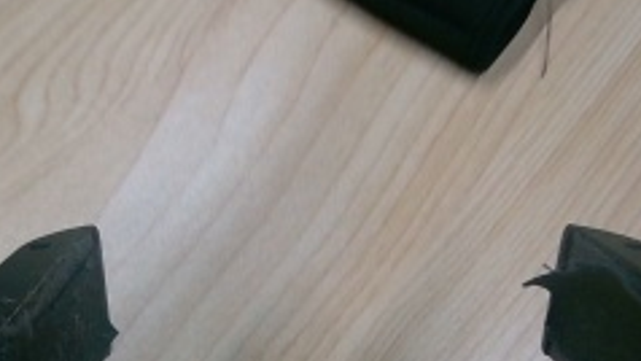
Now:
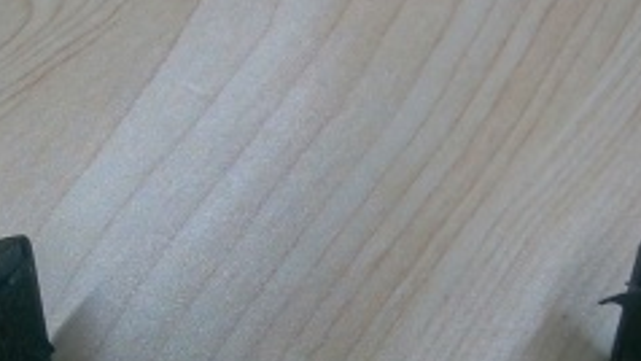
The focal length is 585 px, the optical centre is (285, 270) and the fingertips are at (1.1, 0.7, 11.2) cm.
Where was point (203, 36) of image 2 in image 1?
[159, 153]
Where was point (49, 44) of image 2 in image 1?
[34, 157]
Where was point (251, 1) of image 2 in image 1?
[199, 124]
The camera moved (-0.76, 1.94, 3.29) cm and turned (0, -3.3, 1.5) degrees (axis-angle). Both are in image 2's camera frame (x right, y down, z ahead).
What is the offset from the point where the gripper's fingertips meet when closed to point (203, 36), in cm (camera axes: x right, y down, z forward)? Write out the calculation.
Same point in image 1: (159, 153)
Lens distortion: small
Corrected for the turn = (159, 153) rotated by (0, 3.3, -1.5) degrees = (191, 157)
Shift in y = 157 - 36 = 121 px
Pixels from centre = 157 - 270 = -113 px
Depth = (focal length * move down - pixels from centre * move ahead) / shift = (585 * 1.94 - (-113) * 3.29) / 121 = (1134.9 - (-371.77)) / 121 = 1506.67 / 121 = 12.5 cm
Right of the camera = (x - centre x) * depth / focal length = (203 - 285) * 12.5 / 585 = -1.8 cm
Down from the camera = (y - centre y) * depth / focal length = (36 - 270) * 12.5 / 585 = -5.0 cm
Offset = (right, down, depth) - fingertips = (-1.8, -5.0, 12.5) - (1.1, 0.7, 11.2) = (-2.9, -5.7, 1.3) cm
Between the fingers? no
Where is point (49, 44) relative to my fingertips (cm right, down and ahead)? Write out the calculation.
Same point in image 1: (34, 157)
Lens distortion: small
Corrected for the turn = (34, 157) rotated by (0, 3.3, -1.5) degrees = (70, 166)
Shift in y = 166 - 44 = 122 px
Pixels from centre = 166 - 270 = -104 px
Depth = (focal length * move down - pixels from centre * move ahead) / shift = (585 * 1.94 - (-104) * 3.29) / 122 = (1134.9 - (-342.16)) / 122 = 1477.06 / 122 = 12.1 cm
Right of the camera = (x - centre x) * depth / focal length = (49 - 285) * 12.1 / 585 = -4.9 cm
Down from the camera = (y - centre y) * depth / focal length = (44 - 270) * 12.1 / 585 = -4.7 cm
Offset = (right, down, depth) - fingertips = (-4.9, -4.7, 12.1) - (1.1, 0.7, 11.2) = (-6.0, -5.4, 0.9) cm
Between the fingers? no
